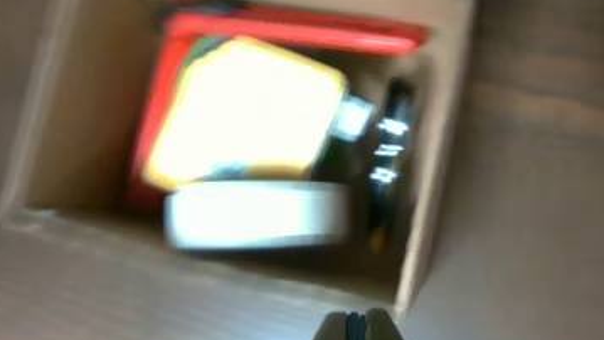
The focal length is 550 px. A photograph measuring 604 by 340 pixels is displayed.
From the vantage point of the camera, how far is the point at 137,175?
305 millimetres

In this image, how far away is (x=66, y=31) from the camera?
0.268 m

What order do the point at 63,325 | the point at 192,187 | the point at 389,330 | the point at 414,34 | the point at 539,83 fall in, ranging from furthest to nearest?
the point at 63,325, the point at 539,83, the point at 414,34, the point at 192,187, the point at 389,330

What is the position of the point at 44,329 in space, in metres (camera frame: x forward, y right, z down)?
(0.375, -0.165, 0.103)

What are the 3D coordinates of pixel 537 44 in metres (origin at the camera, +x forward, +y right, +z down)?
(0.302, 0.137, -0.073)

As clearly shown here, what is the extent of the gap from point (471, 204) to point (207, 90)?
0.525ft

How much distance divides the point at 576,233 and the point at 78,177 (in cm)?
26.9

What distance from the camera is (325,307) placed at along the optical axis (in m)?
0.323

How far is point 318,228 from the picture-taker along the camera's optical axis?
0.241 meters

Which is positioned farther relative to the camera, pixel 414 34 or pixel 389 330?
pixel 414 34

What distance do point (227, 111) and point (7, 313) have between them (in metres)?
0.248

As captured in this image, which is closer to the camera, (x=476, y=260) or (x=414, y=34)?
(x=414, y=34)

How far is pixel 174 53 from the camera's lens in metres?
0.284

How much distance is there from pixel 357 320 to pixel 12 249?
36.3 centimetres

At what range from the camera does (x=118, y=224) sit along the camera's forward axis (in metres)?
0.292

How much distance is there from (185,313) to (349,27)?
201 mm

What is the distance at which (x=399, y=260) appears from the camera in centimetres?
30.4

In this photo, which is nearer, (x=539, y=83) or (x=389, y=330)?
(x=389, y=330)

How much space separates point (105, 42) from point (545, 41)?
0.244 m

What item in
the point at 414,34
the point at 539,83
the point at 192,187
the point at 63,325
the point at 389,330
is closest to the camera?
the point at 389,330

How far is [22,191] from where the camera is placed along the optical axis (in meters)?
0.263

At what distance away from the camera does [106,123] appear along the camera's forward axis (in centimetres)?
31.1

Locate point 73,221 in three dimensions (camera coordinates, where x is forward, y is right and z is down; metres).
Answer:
(0.271, -0.107, 0.024)
